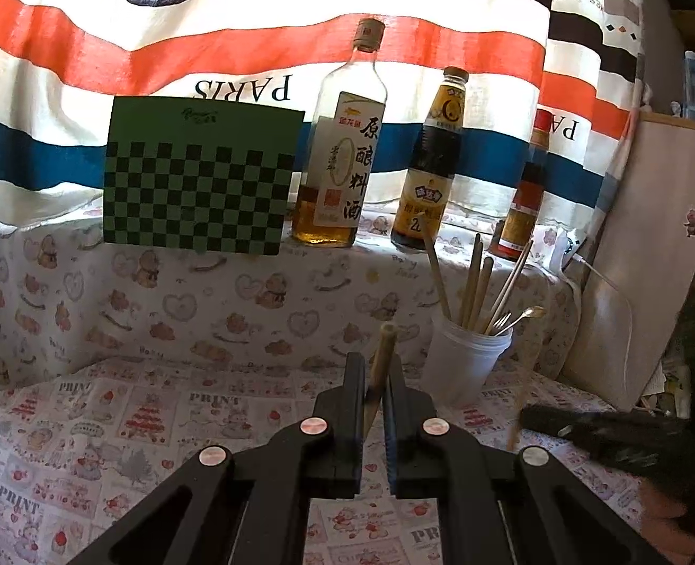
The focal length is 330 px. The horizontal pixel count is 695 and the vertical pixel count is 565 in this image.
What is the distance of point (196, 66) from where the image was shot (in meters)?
0.278

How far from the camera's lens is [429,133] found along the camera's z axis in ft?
1.165

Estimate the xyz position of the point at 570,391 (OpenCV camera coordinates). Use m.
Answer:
(0.363, 0.182, 0.421)

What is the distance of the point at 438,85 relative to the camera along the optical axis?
0.343 m

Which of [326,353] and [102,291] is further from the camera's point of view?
[326,353]

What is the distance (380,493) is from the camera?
0.750 feet

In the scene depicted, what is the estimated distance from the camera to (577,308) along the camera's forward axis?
0.464m

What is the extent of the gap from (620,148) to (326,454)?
62.2 cm

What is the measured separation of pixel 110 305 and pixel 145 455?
15.6 cm

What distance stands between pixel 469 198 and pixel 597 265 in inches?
12.11

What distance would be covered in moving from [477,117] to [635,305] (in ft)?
1.293

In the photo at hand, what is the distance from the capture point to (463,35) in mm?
318

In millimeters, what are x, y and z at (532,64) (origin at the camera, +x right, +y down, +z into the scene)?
(225, -272, 288)

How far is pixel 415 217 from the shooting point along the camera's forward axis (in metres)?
0.388

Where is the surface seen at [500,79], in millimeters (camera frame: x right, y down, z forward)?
(182, -249, 308)

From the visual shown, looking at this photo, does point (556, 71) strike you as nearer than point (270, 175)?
No

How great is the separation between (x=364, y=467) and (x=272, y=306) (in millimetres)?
182

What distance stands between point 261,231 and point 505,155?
296mm

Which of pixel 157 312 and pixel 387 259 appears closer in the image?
pixel 157 312

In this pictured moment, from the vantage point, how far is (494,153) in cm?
34.4

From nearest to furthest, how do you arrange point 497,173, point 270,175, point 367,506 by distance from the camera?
point 367,506
point 270,175
point 497,173

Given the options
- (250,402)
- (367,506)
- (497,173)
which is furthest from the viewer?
(497,173)

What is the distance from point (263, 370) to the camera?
0.358 meters
